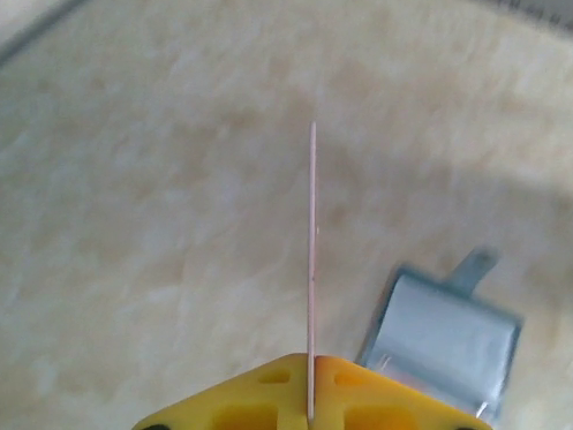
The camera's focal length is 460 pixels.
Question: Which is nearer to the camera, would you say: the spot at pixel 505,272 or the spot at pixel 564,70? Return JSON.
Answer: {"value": "spot at pixel 505,272"}

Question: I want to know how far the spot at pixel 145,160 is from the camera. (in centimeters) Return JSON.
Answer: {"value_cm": 39.7}

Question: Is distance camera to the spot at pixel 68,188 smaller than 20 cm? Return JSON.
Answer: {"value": false}

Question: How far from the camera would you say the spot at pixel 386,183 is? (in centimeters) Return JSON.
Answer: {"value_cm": 40.6}

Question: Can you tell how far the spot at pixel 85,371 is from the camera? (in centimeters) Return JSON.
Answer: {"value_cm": 30.7}

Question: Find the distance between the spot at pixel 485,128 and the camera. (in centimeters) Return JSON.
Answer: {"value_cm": 45.2}

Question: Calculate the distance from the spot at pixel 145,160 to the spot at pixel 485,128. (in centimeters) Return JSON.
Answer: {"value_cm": 33.2}

